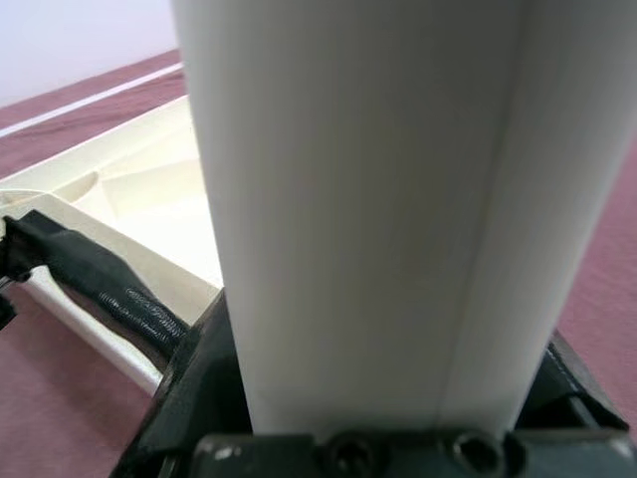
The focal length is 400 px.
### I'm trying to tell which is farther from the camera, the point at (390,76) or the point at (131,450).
The point at (131,450).

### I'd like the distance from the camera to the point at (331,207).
48 millimeters.

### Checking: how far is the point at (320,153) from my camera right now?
45 millimeters.

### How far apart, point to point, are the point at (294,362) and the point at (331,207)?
28 millimeters.

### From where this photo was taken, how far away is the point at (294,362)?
63 millimeters.

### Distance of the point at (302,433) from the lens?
65 millimeters.

